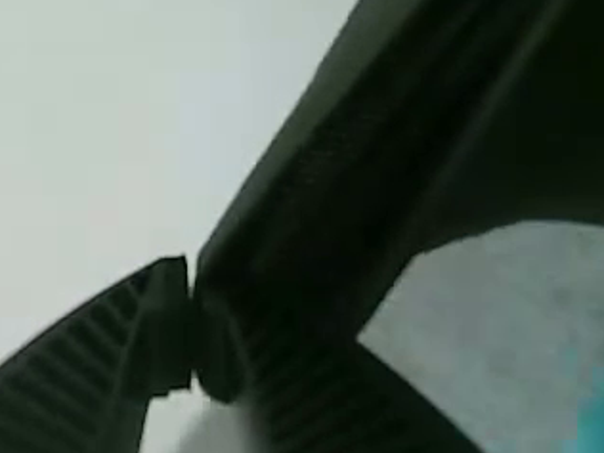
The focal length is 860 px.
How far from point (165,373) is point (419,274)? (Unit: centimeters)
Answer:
Close to 31.1 cm.
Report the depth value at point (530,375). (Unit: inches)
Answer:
14.7 in or so.
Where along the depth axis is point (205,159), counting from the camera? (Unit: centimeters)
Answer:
About 43.2 cm from the camera.
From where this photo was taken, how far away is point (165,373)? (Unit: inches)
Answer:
The camera is 4.8 in from point (165,373).
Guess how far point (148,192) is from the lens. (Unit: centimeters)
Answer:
About 42.9 cm from the camera.
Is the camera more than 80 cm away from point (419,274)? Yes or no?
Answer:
No
